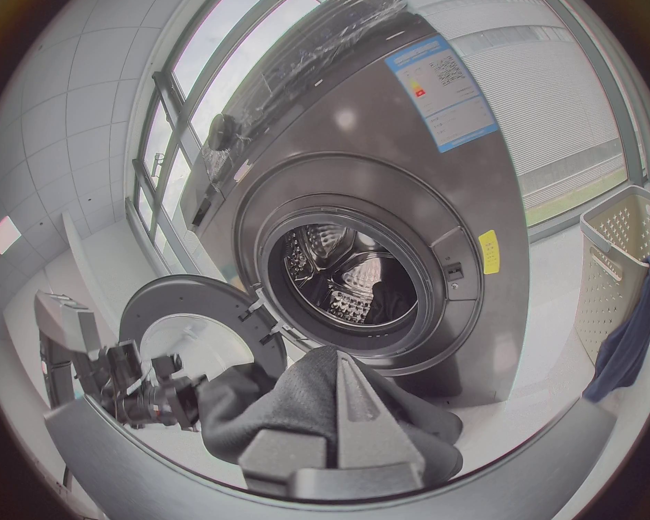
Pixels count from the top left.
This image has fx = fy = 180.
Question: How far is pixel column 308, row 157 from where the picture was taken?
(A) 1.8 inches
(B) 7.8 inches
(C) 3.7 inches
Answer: B

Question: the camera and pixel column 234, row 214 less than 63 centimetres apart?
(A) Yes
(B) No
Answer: A

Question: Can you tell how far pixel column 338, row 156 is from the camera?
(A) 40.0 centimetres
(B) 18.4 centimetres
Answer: B

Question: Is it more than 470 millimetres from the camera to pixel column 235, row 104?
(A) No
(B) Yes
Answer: A

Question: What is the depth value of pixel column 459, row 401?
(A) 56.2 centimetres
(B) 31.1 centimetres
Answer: B

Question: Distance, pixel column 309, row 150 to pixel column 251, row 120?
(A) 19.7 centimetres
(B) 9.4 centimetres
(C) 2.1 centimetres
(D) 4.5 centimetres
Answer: B

